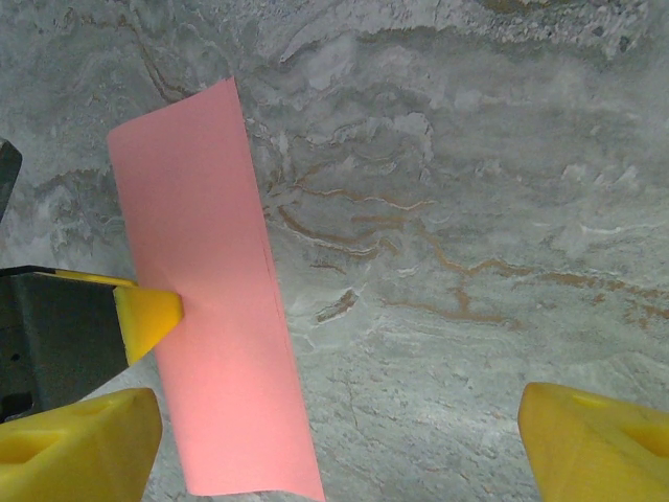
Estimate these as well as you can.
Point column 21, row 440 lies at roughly 7.1 cm from the camera.
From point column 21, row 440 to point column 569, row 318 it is 12.5 cm.
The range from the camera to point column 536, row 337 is 11.5 cm.
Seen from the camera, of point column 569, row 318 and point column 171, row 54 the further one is point column 171, row 54.
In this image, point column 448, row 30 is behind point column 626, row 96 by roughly 2.5 cm.
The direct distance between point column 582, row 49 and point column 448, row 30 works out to 3.8 cm.
